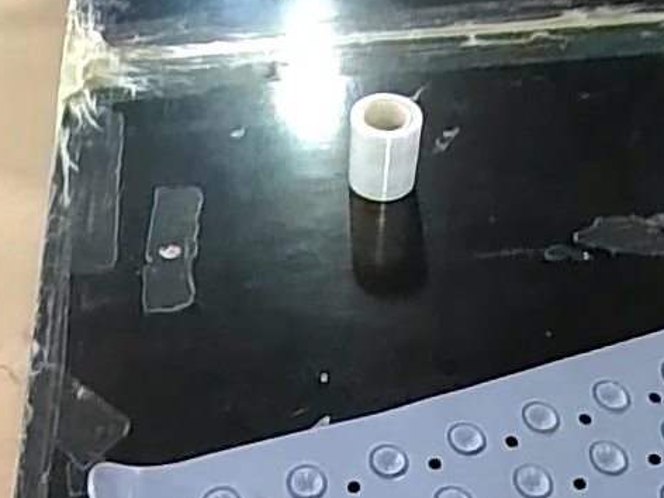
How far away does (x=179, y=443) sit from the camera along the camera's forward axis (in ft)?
1.598

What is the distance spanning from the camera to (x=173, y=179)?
0.653 m

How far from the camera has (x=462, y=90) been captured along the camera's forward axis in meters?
0.737

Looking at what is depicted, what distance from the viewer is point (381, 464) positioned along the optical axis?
482mm

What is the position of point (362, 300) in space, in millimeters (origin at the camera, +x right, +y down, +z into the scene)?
(21, 35, 577)

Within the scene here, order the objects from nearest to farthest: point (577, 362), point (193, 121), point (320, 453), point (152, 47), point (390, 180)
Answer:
1. point (320, 453)
2. point (577, 362)
3. point (390, 180)
4. point (193, 121)
5. point (152, 47)

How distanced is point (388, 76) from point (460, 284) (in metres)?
0.241

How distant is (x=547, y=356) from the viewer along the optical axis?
1.777ft

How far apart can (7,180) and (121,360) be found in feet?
4.479

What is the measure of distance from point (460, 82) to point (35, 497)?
0.490 m

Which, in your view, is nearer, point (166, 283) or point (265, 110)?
point (166, 283)

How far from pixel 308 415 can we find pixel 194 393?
0.072 meters

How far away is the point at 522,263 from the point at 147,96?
1.168 ft

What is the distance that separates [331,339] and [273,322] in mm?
43

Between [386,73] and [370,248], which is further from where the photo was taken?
[386,73]

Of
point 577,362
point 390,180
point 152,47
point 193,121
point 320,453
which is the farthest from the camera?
point 152,47

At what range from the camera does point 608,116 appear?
71.9 cm

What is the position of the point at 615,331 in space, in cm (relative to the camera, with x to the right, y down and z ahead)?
(18.6, 5.4, 55.1)

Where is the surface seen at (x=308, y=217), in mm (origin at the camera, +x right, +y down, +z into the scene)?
(-17, -24, 623)

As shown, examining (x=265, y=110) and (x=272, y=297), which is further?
(x=265, y=110)

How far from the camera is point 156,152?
0.676 meters

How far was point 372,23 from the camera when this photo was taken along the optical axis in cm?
80.6

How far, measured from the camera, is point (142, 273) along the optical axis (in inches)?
23.21
